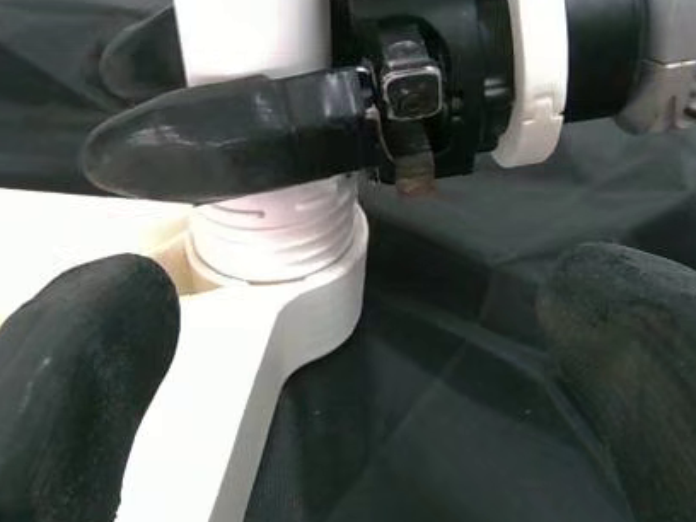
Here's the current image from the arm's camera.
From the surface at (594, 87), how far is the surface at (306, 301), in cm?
It's about 9.5cm.
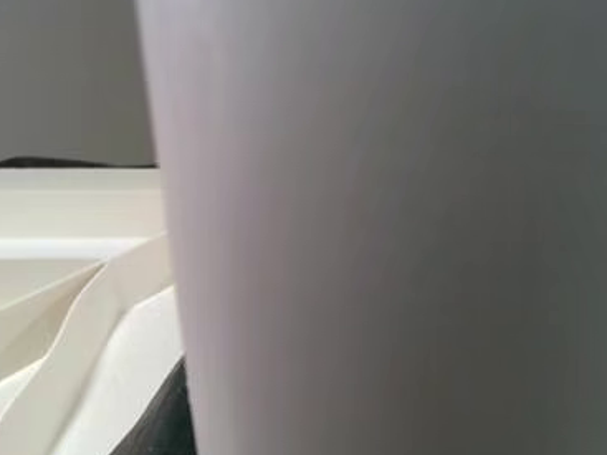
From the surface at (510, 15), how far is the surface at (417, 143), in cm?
It's about 1.0cm.
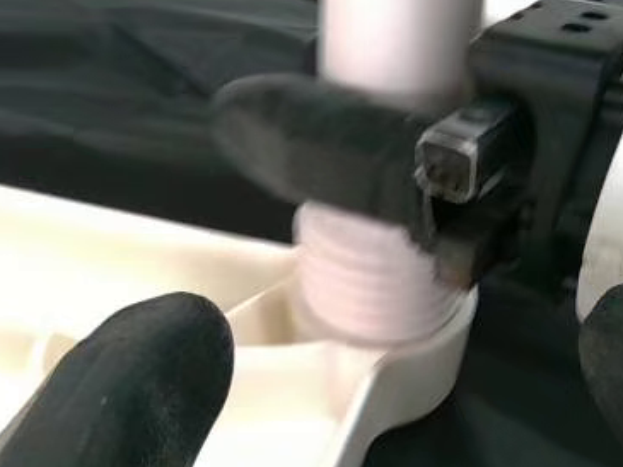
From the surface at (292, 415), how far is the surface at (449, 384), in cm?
It's about 4.9cm.
